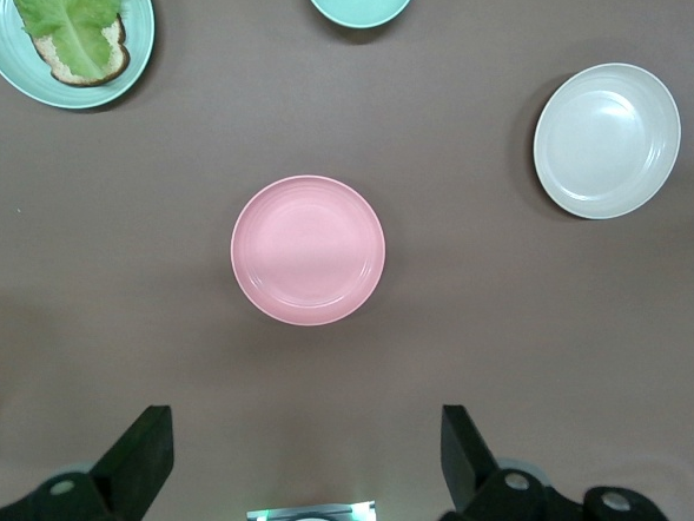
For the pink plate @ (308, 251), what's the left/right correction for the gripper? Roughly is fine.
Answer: left: 3 cm
